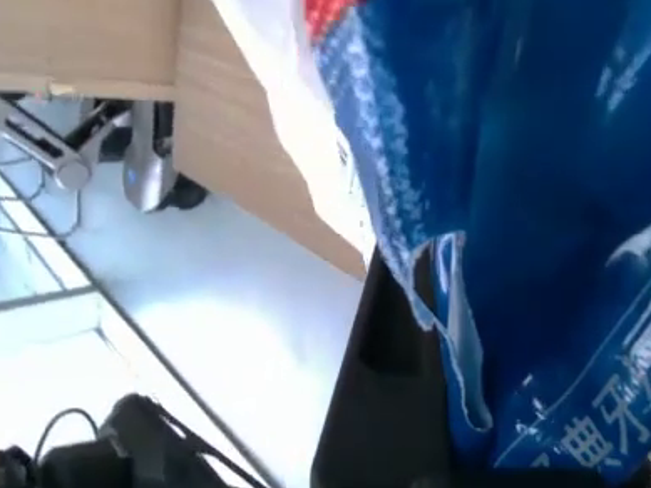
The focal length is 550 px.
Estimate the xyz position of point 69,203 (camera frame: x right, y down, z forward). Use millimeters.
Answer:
(-1253, -205, 2883)

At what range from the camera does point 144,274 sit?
2.355 metres

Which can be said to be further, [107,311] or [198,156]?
[107,311]

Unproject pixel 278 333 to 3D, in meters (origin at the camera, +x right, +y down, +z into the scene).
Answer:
(-0.138, 0.275, 1.728)

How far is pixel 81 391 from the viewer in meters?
2.374

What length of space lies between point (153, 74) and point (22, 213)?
109.05 inches

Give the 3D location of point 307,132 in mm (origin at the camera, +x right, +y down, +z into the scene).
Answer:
(-9, -60, 297)

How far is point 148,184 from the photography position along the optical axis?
178.3 cm

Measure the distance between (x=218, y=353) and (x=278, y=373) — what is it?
0.330 meters

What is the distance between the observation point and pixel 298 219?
484 millimetres

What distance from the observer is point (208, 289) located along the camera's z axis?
2.008 m

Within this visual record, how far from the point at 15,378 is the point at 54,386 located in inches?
5.97

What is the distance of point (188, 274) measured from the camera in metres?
2.098

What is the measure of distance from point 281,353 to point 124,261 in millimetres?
1080

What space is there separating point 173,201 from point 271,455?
2.902 ft

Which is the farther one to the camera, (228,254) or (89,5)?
(228,254)

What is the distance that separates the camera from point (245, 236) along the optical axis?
1819 mm

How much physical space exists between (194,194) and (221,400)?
28.47 inches

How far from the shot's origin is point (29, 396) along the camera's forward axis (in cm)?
233.0

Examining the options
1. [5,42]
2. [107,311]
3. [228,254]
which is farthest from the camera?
[107,311]

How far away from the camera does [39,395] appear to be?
92.26 inches

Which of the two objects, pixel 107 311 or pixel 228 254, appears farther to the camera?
pixel 107 311

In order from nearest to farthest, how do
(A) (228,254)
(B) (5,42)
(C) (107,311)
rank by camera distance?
(B) (5,42)
(A) (228,254)
(C) (107,311)
